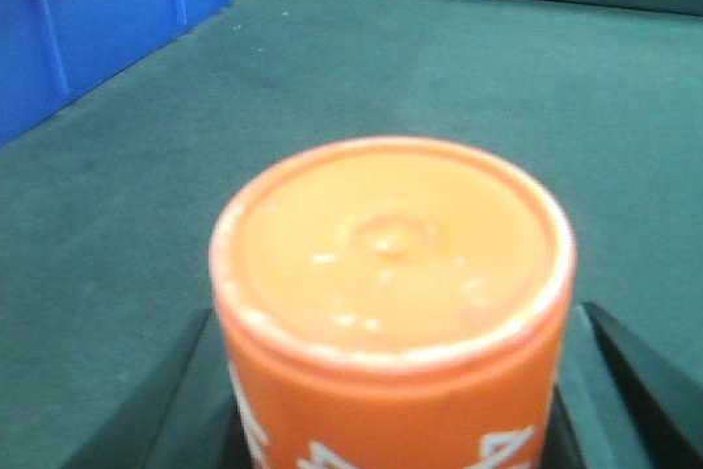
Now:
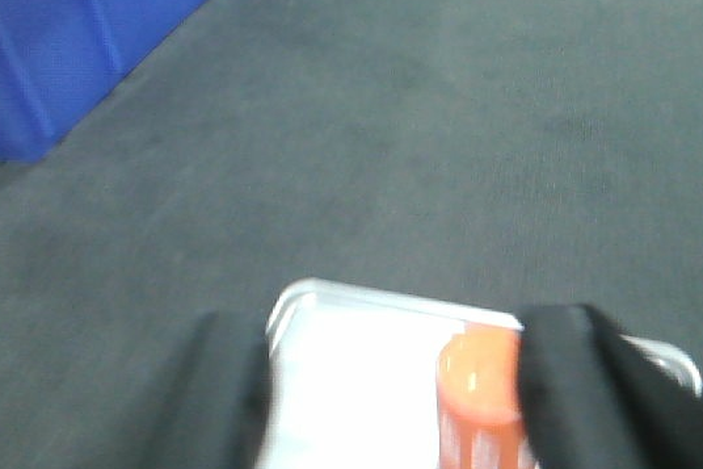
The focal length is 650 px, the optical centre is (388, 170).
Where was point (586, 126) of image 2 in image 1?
[556, 185]
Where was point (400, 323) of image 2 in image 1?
hidden
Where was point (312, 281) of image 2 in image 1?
hidden
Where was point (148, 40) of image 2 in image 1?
[102, 69]
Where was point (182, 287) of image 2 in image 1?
[88, 319]
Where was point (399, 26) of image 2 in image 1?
[368, 79]
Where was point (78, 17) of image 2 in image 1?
[24, 30]
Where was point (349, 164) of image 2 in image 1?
hidden
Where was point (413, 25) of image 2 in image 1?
[383, 79]
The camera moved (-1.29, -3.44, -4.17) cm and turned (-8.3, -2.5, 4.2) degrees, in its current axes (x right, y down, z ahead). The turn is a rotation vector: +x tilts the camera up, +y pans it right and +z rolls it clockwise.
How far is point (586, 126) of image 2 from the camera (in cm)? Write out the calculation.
Match in image 1: (556, 185)
Lens distortion: small
Corrected for the turn = (556, 185) rotated by (8.3, 2.5, -4.2) degrees = (585, 76)
Shift in y = 76 − 126 = -50 px
Pixels from centre = 76 − 170 = -94 px
Depth = (focal length × move down − pixels from centre × move ahead) ÷ shift = (650 × (-3.44) − (-94) × (-4.17)) ÷ (-50) = (-2236 − 391.98) ÷ (-50) = -2627.98 ÷ (-50) = 52.6 cm
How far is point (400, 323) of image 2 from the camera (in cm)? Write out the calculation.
Match in image 1: hidden, so can't triangulate
Estimated depth ≈ 37.9 cm
